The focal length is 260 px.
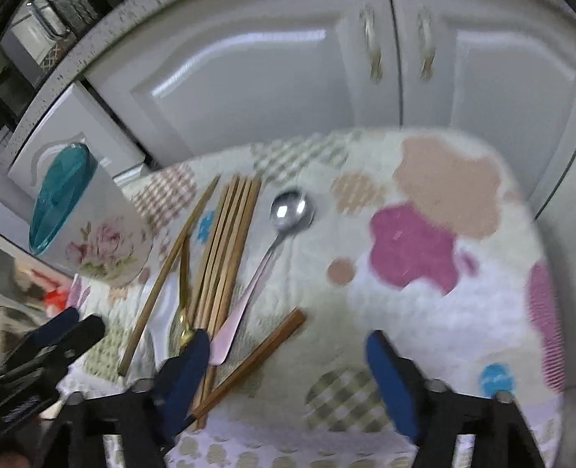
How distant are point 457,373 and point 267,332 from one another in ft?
0.462

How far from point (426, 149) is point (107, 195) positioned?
1.042 feet

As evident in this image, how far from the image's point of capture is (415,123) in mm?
344

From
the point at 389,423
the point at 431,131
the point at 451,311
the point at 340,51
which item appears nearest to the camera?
the point at 389,423

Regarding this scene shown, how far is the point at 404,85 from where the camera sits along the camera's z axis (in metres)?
0.291

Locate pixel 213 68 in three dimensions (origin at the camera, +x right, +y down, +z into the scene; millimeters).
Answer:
(-99, -231, 288)

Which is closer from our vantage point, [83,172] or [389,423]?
[389,423]

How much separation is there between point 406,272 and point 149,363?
0.233 metres

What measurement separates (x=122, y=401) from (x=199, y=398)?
12.7 cm

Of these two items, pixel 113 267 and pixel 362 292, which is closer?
pixel 362 292

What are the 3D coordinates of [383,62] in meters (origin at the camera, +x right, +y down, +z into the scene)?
(0.124, -0.231, 0.266)

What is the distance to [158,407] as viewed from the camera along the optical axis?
0.057m

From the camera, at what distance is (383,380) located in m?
0.083

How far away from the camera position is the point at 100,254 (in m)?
0.200

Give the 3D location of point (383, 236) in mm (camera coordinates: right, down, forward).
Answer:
(76, 1, 195)

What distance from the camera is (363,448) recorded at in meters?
0.115

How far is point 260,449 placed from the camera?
0.428 ft

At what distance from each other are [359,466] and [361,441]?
0.019 m

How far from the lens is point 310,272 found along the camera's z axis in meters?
0.195

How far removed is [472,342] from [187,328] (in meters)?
0.222

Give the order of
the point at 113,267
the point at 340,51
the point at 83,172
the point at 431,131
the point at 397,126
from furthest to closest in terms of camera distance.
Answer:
the point at 397,126 > the point at 340,51 > the point at 431,131 > the point at 113,267 > the point at 83,172

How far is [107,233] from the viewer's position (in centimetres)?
20.1

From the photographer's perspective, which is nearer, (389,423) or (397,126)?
(389,423)
